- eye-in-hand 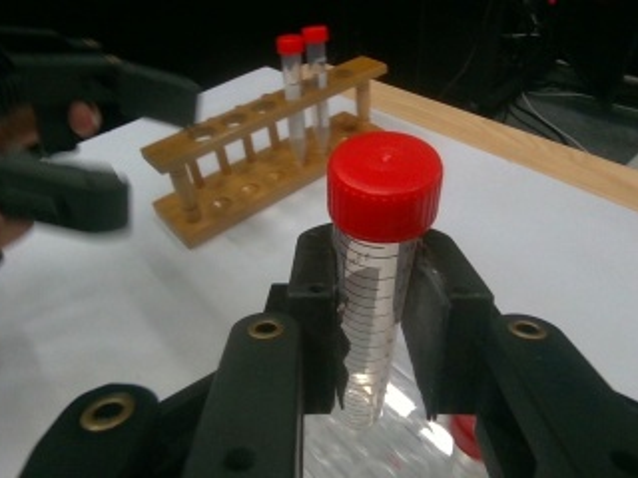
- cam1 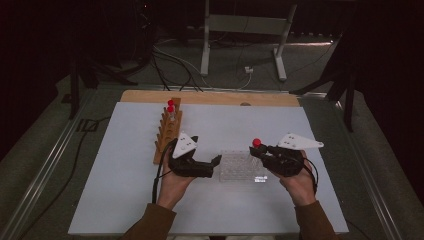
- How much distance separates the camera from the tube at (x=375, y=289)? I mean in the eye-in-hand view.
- 8.1 centimetres.
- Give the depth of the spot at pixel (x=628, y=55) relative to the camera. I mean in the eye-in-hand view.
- Close to 132.2 centimetres.
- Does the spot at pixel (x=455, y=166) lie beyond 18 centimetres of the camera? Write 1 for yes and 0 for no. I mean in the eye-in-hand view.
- 1
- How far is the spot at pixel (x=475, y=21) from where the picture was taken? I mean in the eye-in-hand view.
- Approximately 137.4 centimetres.
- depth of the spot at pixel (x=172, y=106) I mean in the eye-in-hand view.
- Roughly 22.3 centimetres.
